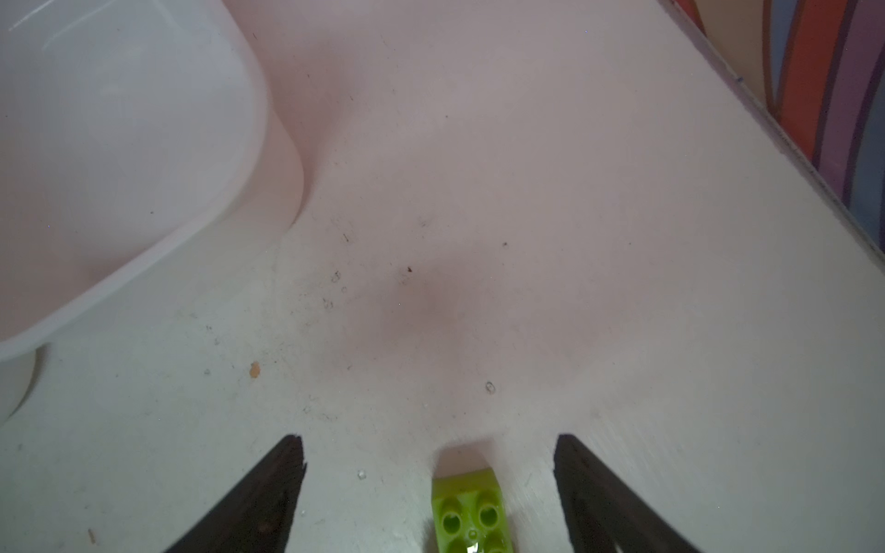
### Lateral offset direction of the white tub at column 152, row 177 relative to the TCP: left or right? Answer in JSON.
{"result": "left"}

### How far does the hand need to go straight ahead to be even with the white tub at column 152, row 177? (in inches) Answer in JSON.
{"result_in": 5.1}

